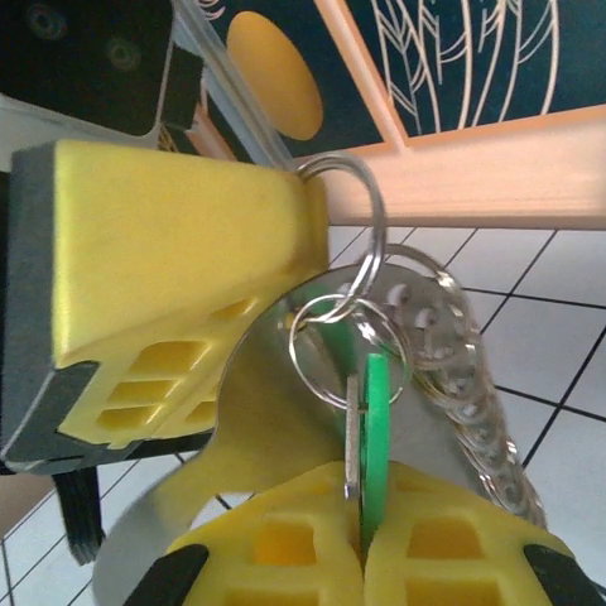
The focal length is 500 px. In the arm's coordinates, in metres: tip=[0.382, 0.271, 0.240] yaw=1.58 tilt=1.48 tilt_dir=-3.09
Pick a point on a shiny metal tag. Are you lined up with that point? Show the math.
Shiny metal tag: at (267, 418)
Going straight down, the gripper lands at: (364, 492)
Offset right in the picture ≈ -0.007 m
Offset up in the picture ≈ 0.002 m
Picture right, in the arm's axes = (cos(yaw), sin(yaw)) = (cos(1.58), sin(1.58)) = (-0.009, 1.000)
Picture up, in the arm's axes = (-sin(yaw), cos(yaw)) = (-1.000, -0.009)
Move = offset right * picture right + offset up * picture up = -0.007 * (-0.009, 1.000) + 0.002 * (-1.000, -0.009) = (-0.002, -0.007) m
Target = tip + move = (0.382, 0.271) + (-0.002, -0.007) = (0.380, 0.264) m
Length of the move = sqrt((-0.002)^2 + (-0.007)^2) = 0.007 m
Lined up (within 0.02 m)? 0.007 < 0.02, so yes
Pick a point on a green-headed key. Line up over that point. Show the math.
Green-headed key: at (375, 418)
Going straight down, the gripper lands at: (364, 492)
Offset right in the picture ≈ 0.016 m
Offset up in the picture ≈ -0.013 m, ignoring height (the point only appears above the landing spot because of the viewpoint)
Picture right, in the arm's axes = (cos(yaw), sin(yaw)) = (cos(1.58), sin(1.58)) = (-0.009, 1.000)
Picture up, in the arm's axes = (-sin(yaw), cos(yaw)) = (-1.000, -0.009)
Move = offset right * picture right + offset up * picture up = 0.016 * (-0.009, 1.000) + (-0.013) * (-1.000, -0.009) = (0.013, 0.016) m
Target = tip + move = (0.382, 0.271) + (0.013, 0.016) = (0.395, 0.287) m
Length of the move = sqrt(0.013^2 + 0.016^2) = 0.021 m
Lined up already (within 0.02 m)? 0.021 >= 0.02, so no
